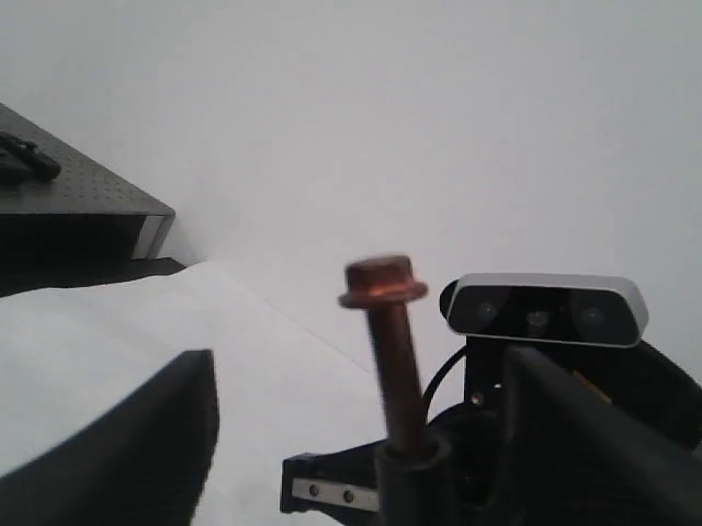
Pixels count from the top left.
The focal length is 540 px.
With the surface at [295, 437] set to zero depth, the surface at [624, 192] sits at 9.9 centimeters.
Going straight from the surface at [127, 182] to the surface at [470, 100] covers 52.4 centimeters.
A straight line from the surface at [295, 437] to the surface at [48, 18] would be 74.8 centimeters long.
The estimated depth of the surface at [67, 110] from the camera is 86.1 centimeters.
The actual distance between the surface at [67, 110] and the surface at [624, 192] is close to 81.0 centimeters.
The camera is separated from the surface at [127, 182] by 83.7 centimeters.
From the lens, the surface at [470, 100] is about 67.4 centimeters away.
